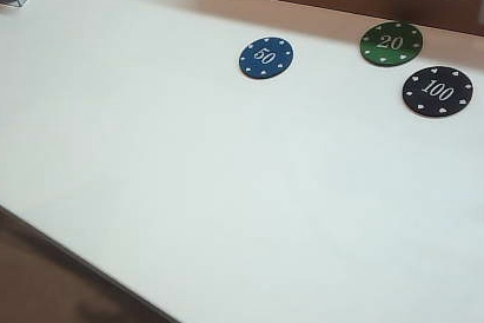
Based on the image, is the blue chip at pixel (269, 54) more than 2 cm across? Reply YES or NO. YES
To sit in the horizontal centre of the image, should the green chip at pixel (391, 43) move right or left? left
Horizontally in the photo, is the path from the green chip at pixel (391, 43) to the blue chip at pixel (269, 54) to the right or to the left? left
